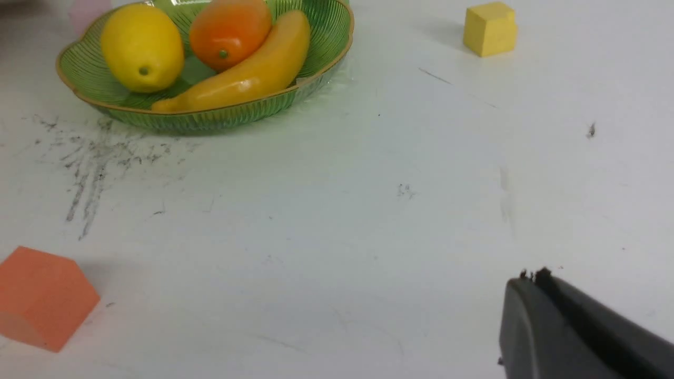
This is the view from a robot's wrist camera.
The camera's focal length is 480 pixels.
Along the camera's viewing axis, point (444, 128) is 36 centimetres out.
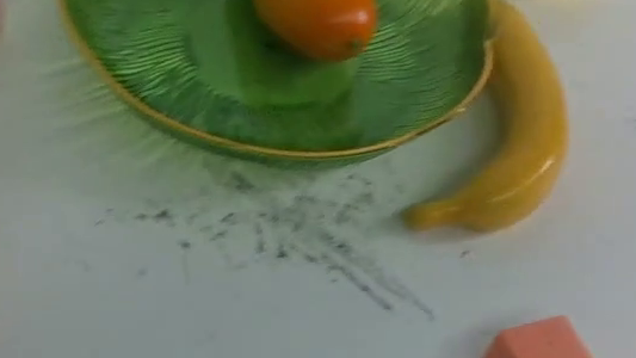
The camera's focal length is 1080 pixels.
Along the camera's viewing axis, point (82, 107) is 59 centimetres out.
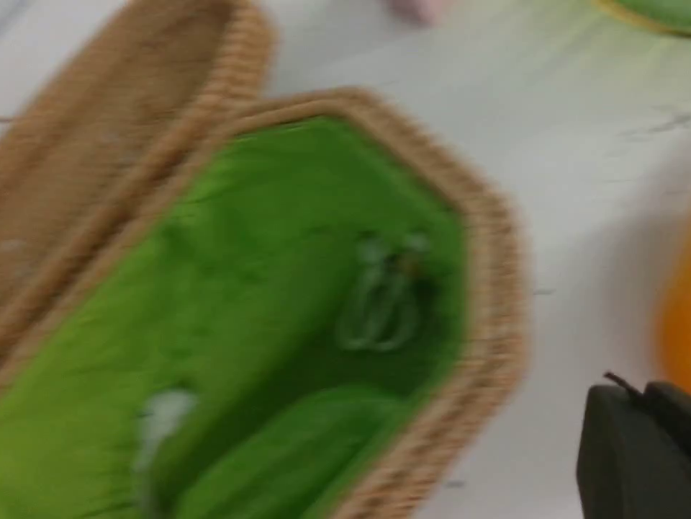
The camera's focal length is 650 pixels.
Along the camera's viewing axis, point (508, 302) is 21 centimetres out.
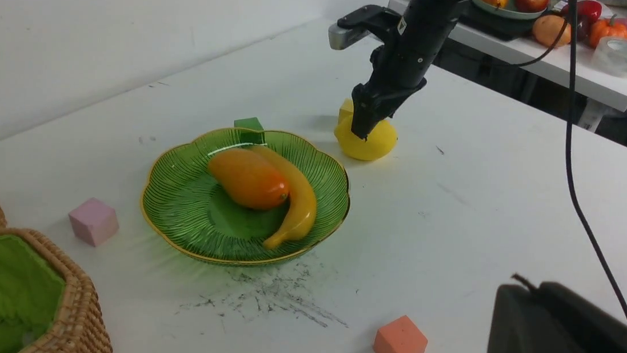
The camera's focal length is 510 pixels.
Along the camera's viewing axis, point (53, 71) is 76 centimetres out.
